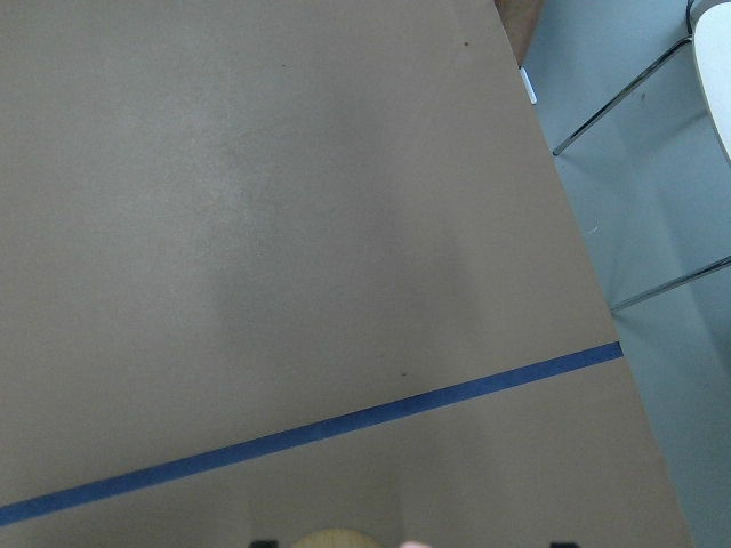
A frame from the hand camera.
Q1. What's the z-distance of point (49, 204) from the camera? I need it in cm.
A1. 32.7

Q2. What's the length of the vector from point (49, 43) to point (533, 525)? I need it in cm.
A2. 43.5

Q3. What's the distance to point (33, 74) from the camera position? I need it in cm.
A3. 34.7

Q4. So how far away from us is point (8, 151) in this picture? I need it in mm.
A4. 333

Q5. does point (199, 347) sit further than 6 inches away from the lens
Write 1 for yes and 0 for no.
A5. 1

